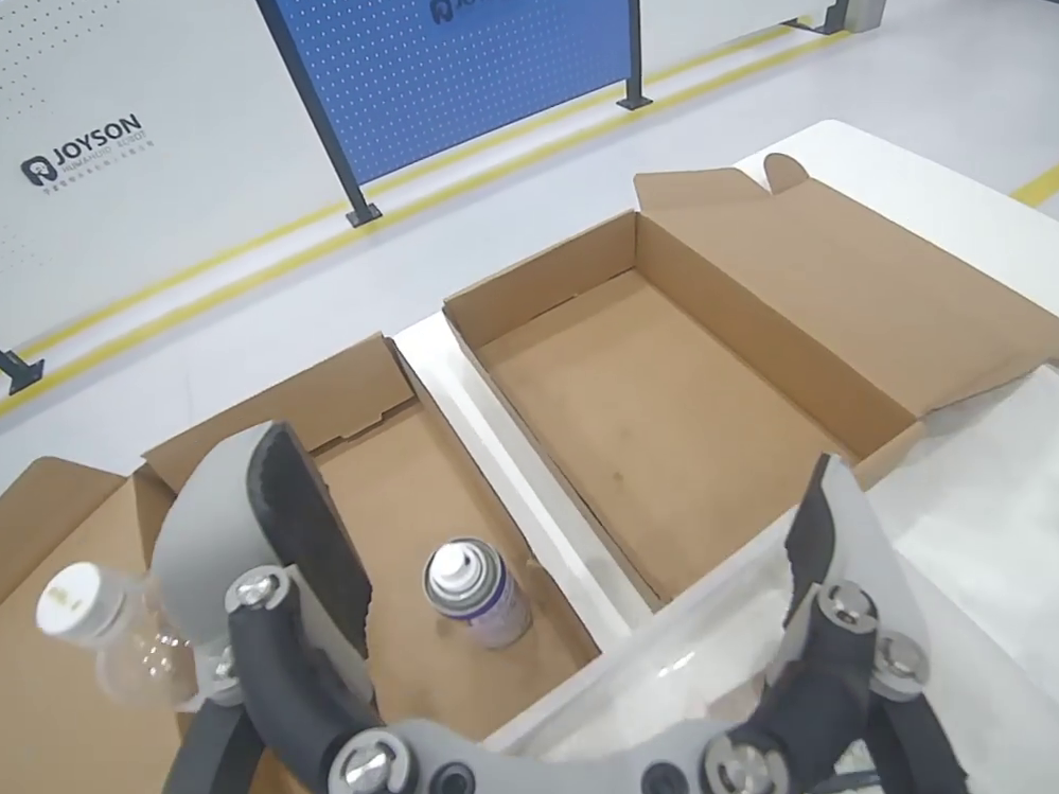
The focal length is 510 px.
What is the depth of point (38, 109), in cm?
147.3
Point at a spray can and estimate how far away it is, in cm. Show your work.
Position in the image: (477, 594)
Opposite edges: (451, 620), (507, 565)
Size in the image = √((507 − 451)² + (620 − 565)²) = 78 px
Actual size ≈ 4.0 cm
Depth = focal length × actual size / size in the image = 510 × 4.0 / 78 = 26.2 cm
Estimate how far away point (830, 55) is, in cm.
253.8
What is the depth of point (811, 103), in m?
2.273
